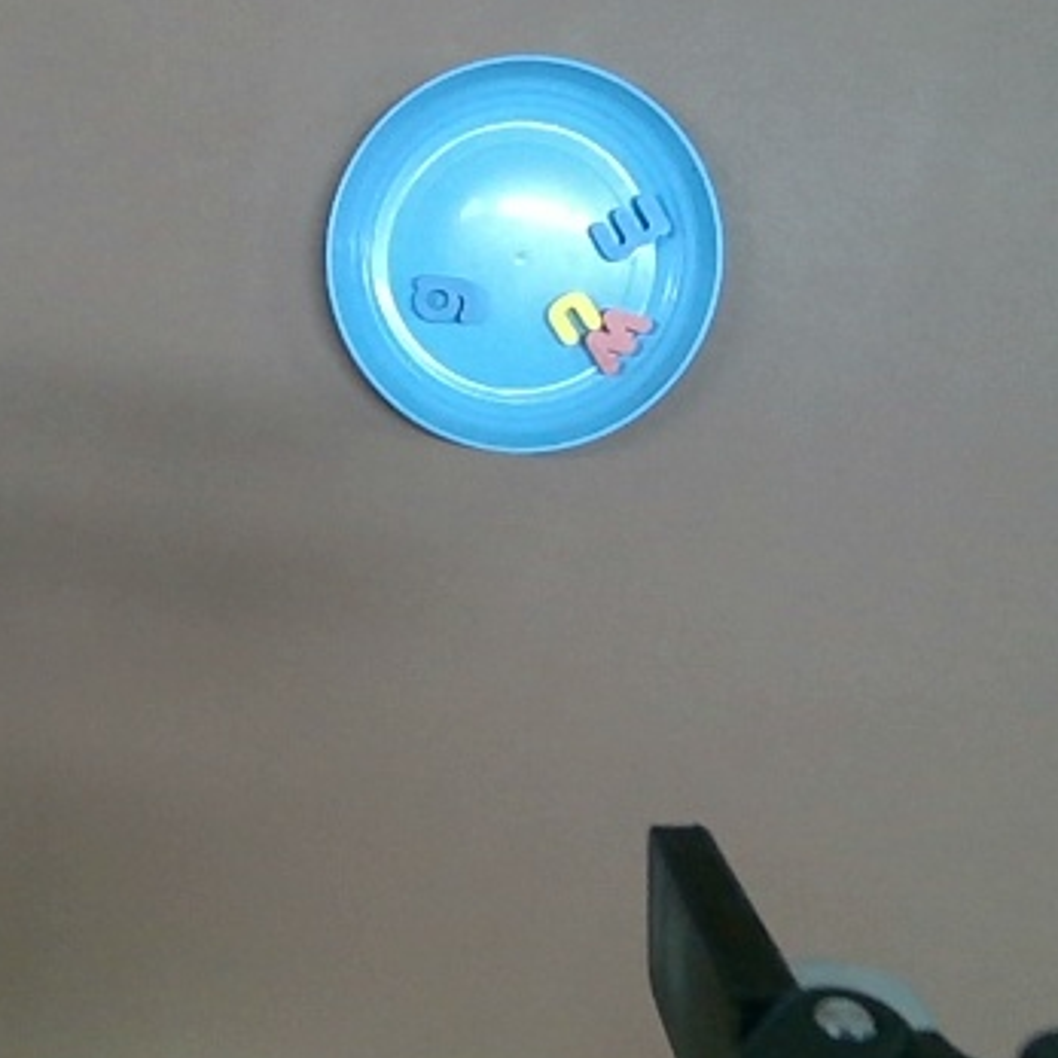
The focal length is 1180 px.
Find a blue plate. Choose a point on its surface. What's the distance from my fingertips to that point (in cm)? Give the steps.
Where the fingertips would meet: pixel (304, 846), depth ≈ 16.4 cm
Blue plate: pixel (529, 214), depth ≈ 60.5 cm
Forward = object depth − fingertip depth = 60.5 − 16.4 = 44.1 cm
Right of the fingertips ≈ 8.6 cm
Down from the fingertips ≈ -16.3 cm
Total distance = √(forward² + right² + down²) = √(44.1² + 8.6² + (-16.3)²) = 47.8 cm
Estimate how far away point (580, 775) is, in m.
0.646
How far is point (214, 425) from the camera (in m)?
0.630
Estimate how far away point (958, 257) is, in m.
0.604
